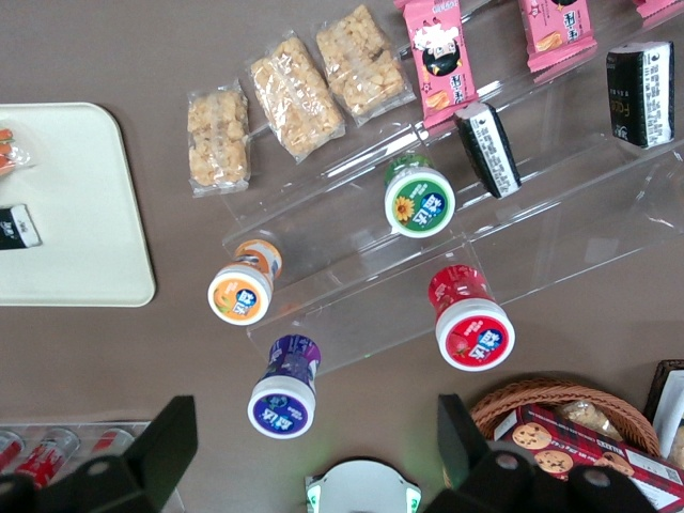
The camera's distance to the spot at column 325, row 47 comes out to 16.1 inches.
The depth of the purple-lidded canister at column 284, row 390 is 13.0 inches.
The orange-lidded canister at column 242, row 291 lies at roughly 14.4 inches from the camera.
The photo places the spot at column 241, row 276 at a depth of 14.2 inches.
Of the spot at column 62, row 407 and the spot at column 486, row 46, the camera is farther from the spot at column 62, row 407.
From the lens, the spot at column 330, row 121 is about 16.3 inches away.
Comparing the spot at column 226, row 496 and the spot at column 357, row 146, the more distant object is the spot at column 226, row 496.
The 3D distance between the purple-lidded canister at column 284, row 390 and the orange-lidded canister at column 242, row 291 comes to 3.7 inches.
